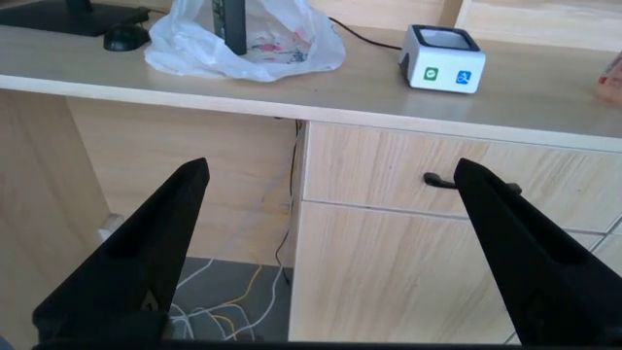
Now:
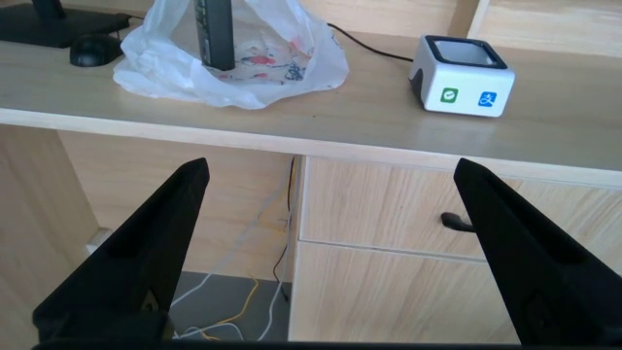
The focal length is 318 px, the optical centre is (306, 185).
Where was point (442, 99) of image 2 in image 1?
[425, 77]
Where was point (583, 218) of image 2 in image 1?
[543, 177]
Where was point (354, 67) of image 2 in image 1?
[350, 53]
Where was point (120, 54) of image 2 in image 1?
[148, 40]
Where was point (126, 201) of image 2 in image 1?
[137, 187]
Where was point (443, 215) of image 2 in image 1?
[426, 174]
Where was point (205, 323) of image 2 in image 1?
[211, 304]
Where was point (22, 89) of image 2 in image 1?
[69, 68]
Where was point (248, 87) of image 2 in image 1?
[261, 64]
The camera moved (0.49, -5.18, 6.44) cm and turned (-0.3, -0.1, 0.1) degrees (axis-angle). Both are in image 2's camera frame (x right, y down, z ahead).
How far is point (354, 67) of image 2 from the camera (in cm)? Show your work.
In image 1: (350, 53)
Lens distortion: small
Without the rotation = (350, 53) rotated by (0.3, 0.1, -0.1) degrees = (350, 51)
Parallax in y = 51 - 67 = -16 px
Pixels from centre = 51 - 185 = -134 px
Depth = (focal length * move down - pixels from centre * move ahead) / parallax = (318 * (-5.18) - (-134) * 6.44) / (-16) = (-1647.24 - (-862.96)) / (-16) = -784.28 / (-16) = 49.0 cm
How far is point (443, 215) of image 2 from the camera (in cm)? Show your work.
In image 1: (426, 174)
Lens distortion: small
Without the rotation = (426, 174) rotated by (0.3, 0.1, -0.1) degrees = (427, 172)
Parallax in y = 172 - 215 = -43 px
Pixels from centre = 172 - 185 = -13 px
Depth = (focal length * move down - pixels from centre * move ahead) / parallax = (318 * (-5.18) - (-13) * 6.44) / (-43) = (-1647.24 - (-83.72)) / (-43) = -1563.52 / (-43) = 36.4 cm
